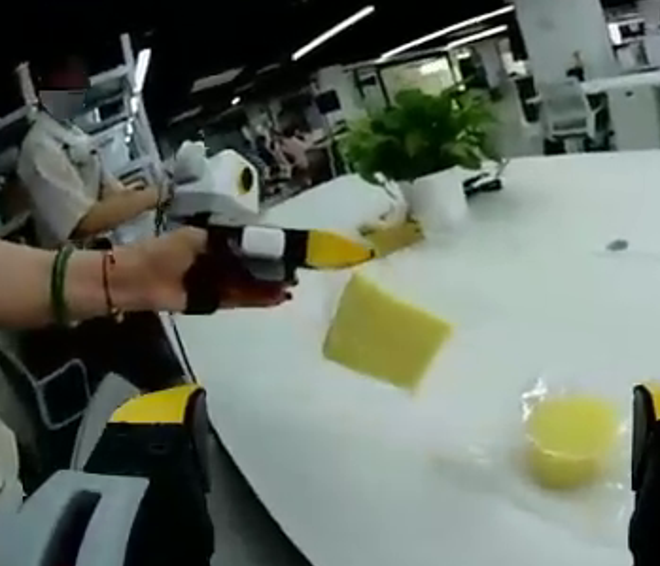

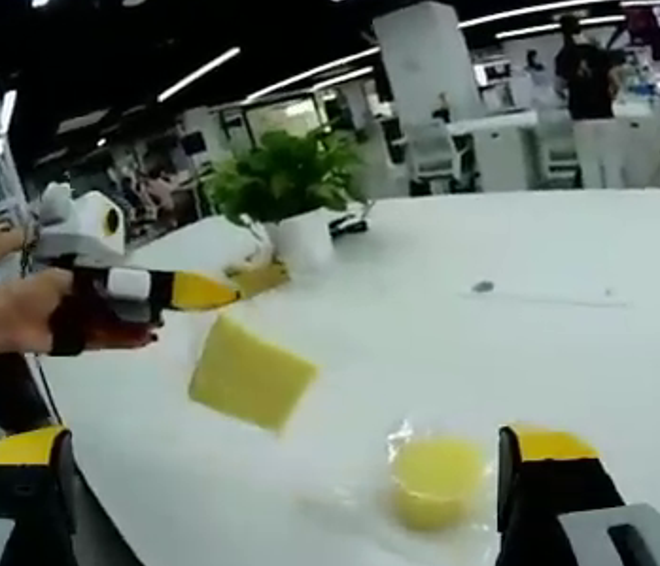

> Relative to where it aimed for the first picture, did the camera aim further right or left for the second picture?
right
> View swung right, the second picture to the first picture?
no
